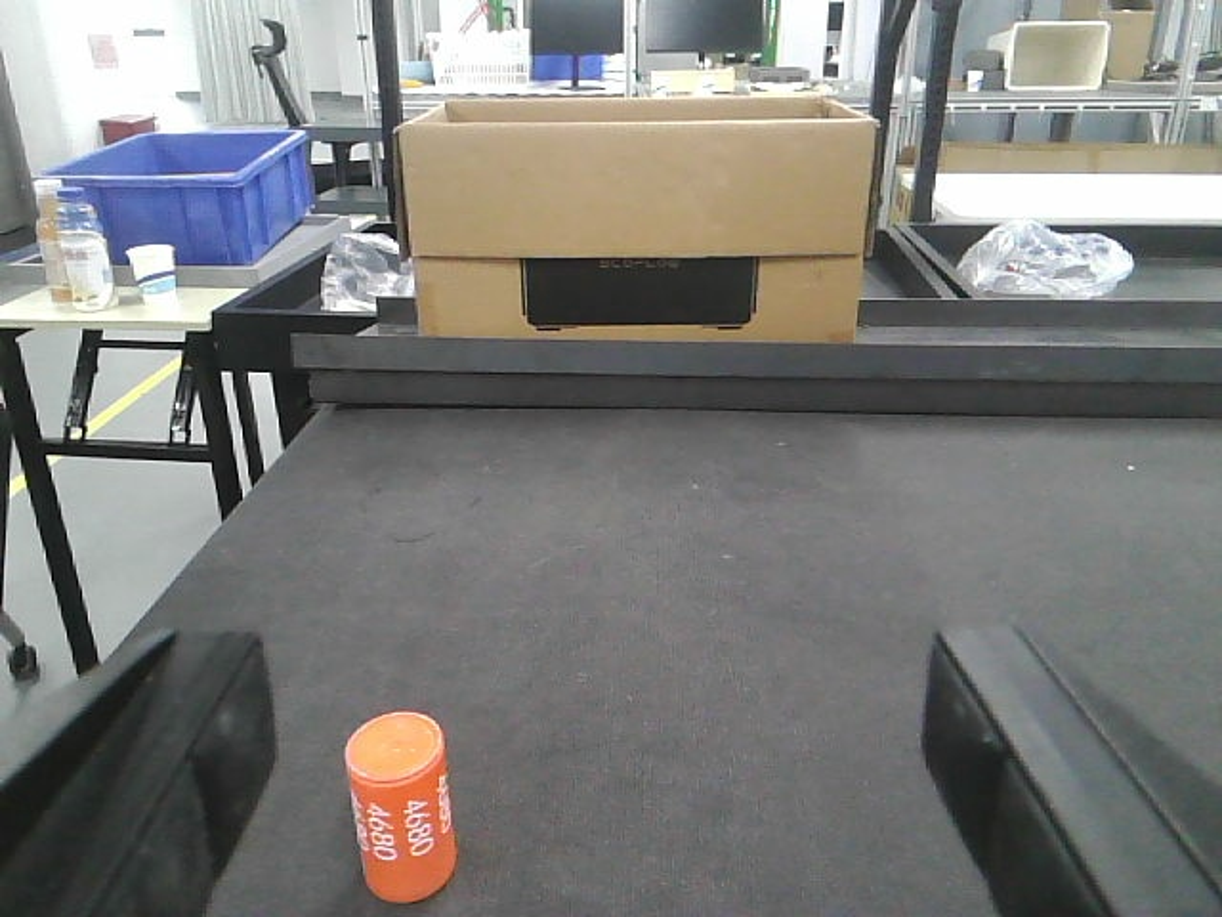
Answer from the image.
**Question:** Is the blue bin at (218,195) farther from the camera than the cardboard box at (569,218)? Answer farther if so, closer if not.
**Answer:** Farther.

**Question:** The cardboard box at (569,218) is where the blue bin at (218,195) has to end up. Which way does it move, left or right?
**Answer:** Right.

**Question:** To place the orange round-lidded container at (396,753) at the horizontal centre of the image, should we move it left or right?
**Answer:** Right.

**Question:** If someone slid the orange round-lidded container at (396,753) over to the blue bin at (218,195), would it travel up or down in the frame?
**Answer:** Up.

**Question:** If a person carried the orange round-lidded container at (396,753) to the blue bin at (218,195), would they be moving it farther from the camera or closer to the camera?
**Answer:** Farther.

